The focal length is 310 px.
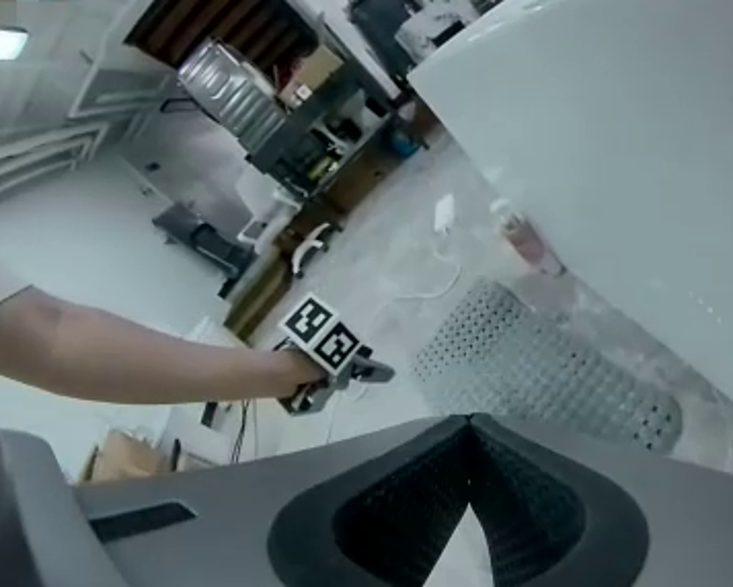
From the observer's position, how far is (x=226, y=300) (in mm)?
3669

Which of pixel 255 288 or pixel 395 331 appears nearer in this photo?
pixel 395 331

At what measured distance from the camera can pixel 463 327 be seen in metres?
0.868

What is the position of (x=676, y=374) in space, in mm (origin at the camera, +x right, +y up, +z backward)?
(506, -162, -352)

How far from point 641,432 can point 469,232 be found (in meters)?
0.892

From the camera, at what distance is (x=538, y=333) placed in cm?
64.2

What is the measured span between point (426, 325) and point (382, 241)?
836 millimetres

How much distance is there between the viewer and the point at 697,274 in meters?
0.175

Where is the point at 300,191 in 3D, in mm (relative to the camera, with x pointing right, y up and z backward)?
(-565, 818, -2584)

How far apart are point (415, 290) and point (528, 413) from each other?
686 mm

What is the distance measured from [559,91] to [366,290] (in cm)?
136.9

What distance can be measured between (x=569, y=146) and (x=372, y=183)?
2.583 m

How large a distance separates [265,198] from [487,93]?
2.565 m

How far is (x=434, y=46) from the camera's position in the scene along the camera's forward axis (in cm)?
182.1

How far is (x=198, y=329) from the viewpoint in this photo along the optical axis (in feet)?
8.055

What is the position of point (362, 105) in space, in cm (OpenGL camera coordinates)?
(-12.7, 171.9, -266.1)

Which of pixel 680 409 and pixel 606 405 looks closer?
pixel 680 409

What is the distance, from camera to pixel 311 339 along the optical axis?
0.430 metres

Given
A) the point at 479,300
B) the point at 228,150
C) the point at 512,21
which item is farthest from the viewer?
the point at 228,150

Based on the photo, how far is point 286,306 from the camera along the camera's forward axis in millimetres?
2555

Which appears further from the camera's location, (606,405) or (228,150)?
(228,150)

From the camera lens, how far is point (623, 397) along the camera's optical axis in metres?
0.419

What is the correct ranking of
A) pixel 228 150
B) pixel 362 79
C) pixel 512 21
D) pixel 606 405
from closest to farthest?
1. pixel 512 21
2. pixel 606 405
3. pixel 362 79
4. pixel 228 150
